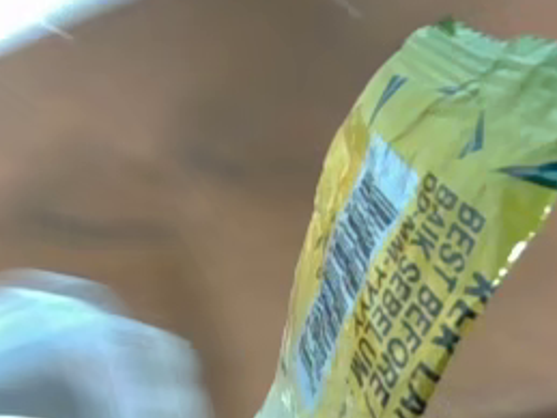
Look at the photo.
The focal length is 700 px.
**Question:** depth check: the surface at (254, 128) beyond the surface at (543, 158)?
**Answer:** yes

**Question:** what is distance of the surface at (358, 326) to the camera
Use a full sentence.
**Answer:** From the viewpoint of this photo, the surface at (358, 326) is 3.0 inches away.

**Question:** What margin of depth does the surface at (65, 151) have over the surface at (416, 263)? Use a full sentence.
**Answer:** Behind the surface at (416, 263), at a greater camera distance, sits the surface at (65, 151), by 11.5 inches.

**Question:** What depth does the camera see the surface at (235, 16) at? Use a full sentence.
**Answer:** The camera is separated from the surface at (235, 16) by 14.1 inches.

**Question:** Kindly provide the distance between the surface at (235, 16) and the surface at (543, 158). Use a full sentence.
**Answer:** The distance of the surface at (235, 16) from the surface at (543, 158) is about 12.4 inches.

**Question:** Distance from the surface at (416, 263) to the surface at (358, 326)? Use a full sentence.
**Answer:** The surface at (416, 263) lies at a distance from the surface at (358, 326) of about 0.5 inches.

**Question:** From this vantage point, how far off is the surface at (16, 214)? Use a full sentence.
**Answer:** The picture puts the surface at (16, 214) at a depth of 14.2 inches.

